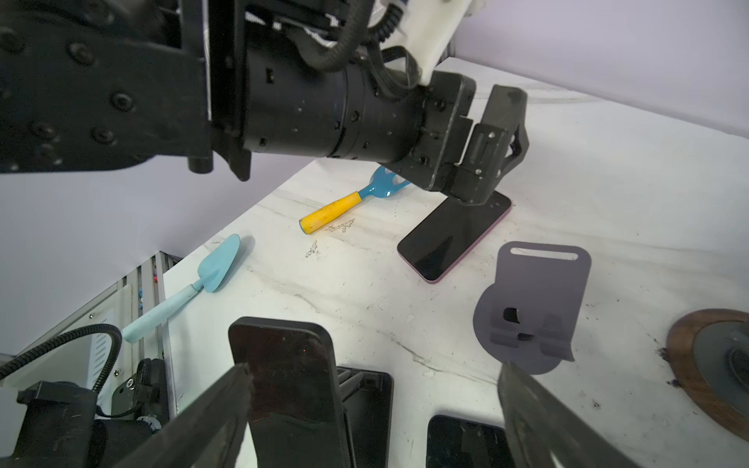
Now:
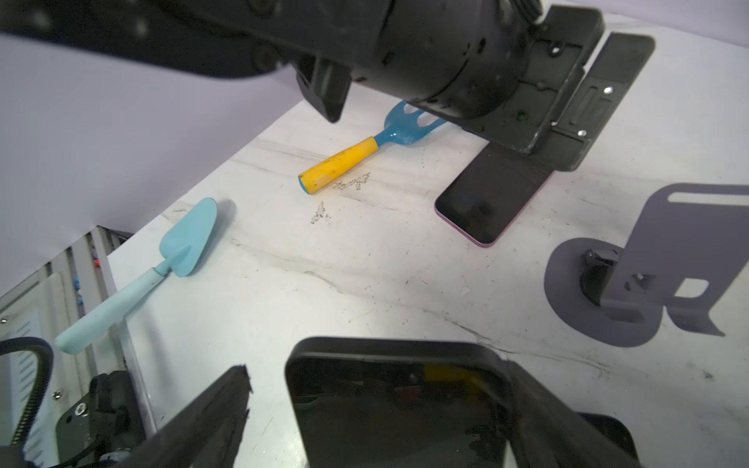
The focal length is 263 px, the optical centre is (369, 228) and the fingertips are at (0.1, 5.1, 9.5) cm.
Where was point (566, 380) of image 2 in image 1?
[477, 397]
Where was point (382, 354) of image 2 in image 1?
[274, 325]
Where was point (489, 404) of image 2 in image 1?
[323, 356]
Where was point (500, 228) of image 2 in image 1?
[445, 268]
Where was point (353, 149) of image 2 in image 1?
[341, 201]
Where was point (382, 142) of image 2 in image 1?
[365, 195]
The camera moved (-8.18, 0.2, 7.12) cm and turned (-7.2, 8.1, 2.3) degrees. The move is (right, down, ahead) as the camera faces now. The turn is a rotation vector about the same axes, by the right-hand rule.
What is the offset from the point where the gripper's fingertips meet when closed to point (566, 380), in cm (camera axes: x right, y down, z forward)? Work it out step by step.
Same point in image 1: (477, 397)
Lens distortion: small
Corrected for the turn = (477, 397) rotated by (7.2, -8.1, -2.3) degrees = (435, 344)
Disparity in x = 435 - 566 = -131 px
Pixels from centre = 435 - 369 = 66 px
Depth = (focal length × move right - pixels from centre × move ahead) / disparity = (263 × (-8.18) - 66 × 7.12) / (-131) = (-2151.34 - 469.92) / (-131) = -2621.26 / (-131) = 20.0 cm
Right of the camera ≈ 15.0 cm
Down from the camera ≈ 10.8 cm
Offset = (right, down, depth) - fingertips = (15.0, 10.8, 20.0) - (0.1, 5.1, 9.5) = (14.9, 5.7, 10.5) cm
Is that point where the fingertips would close? no
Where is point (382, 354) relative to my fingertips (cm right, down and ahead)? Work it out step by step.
Same point in image 1: (274, 325)
Lens distortion: small
Corrected for the turn = (274, 325) rotated by (7.2, -8.1, -2.3) degrees = (238, 298)
Disparity in x = 238 - 382 = -144 px
Pixels from centre = 238 - 369 = -131 px
Depth = (focal length × move right - pixels from centre × move ahead) / disparity = (263 × (-8.18) - (-131) × 7.12) / (-144) = (-2151.34 - (-932.72)) / (-144) = -1218.62 / (-144) = 8.5 cm
Right of the camera ≈ 0.4 cm
Down from the camera ≈ 3.8 cm
Offset = (right, down, depth) - fingertips = (0.4, 3.8, 8.5) - (0.1, 5.1, 9.5) = (0.3, -1.3, -1.0) cm
Is that point where the fingertips would close? maybe
